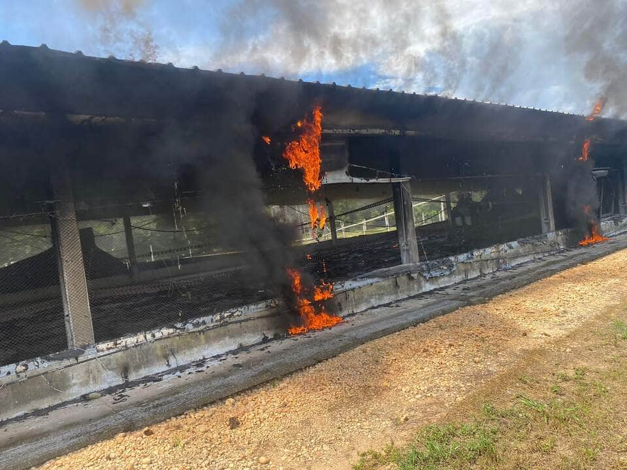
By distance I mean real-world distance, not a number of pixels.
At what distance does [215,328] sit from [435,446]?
139 inches

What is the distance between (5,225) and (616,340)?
12.8 metres

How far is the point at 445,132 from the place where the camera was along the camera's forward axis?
29.7 feet

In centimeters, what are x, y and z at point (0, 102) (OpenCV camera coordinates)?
(-337, -142, 432)

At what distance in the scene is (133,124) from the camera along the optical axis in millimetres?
5246

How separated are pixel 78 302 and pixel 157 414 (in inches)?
76.2

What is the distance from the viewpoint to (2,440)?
372 centimetres

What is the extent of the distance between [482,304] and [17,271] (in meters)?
11.4

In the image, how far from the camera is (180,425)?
3.74m

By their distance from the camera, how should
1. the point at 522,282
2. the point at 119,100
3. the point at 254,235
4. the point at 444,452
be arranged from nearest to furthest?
the point at 444,452 → the point at 119,100 → the point at 254,235 → the point at 522,282

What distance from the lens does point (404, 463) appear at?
9.18 feet

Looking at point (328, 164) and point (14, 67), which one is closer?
point (14, 67)

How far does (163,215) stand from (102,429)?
982cm

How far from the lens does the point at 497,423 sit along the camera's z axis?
313cm

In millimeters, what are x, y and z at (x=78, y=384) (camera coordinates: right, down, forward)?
(-2719, 1723, 4637)

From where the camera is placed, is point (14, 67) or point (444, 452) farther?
point (14, 67)

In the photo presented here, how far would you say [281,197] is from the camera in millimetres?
13328

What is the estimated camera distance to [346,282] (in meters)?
7.34

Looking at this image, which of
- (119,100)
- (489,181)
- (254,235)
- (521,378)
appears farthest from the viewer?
(489,181)

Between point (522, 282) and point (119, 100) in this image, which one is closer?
point (119, 100)

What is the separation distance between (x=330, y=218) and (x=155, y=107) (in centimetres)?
921

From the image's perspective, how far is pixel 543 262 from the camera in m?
10.1

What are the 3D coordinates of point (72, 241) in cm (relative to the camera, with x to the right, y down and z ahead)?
(-297, 8, 495)
